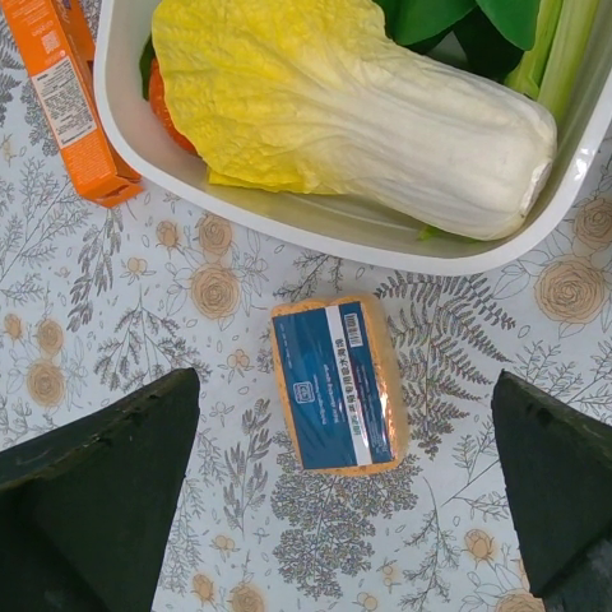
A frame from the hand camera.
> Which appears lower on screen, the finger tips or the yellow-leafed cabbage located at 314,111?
The finger tips
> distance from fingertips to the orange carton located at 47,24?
37.4 cm
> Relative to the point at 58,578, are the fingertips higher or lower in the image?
Higher
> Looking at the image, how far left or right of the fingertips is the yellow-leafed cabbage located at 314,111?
Left 1.5 cm
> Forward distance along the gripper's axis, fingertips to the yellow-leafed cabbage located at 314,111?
16.3 cm
